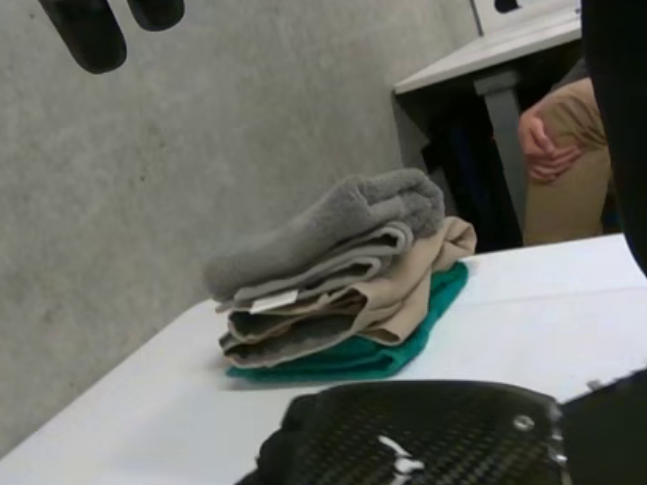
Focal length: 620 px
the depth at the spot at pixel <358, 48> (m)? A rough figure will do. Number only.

1.61

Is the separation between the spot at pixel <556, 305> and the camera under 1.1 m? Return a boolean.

True

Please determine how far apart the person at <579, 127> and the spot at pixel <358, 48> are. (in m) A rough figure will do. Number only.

0.65

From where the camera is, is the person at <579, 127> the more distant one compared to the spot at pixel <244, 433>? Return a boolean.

True

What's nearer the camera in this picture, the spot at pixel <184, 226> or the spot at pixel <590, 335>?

spot at pixel <590, 335>

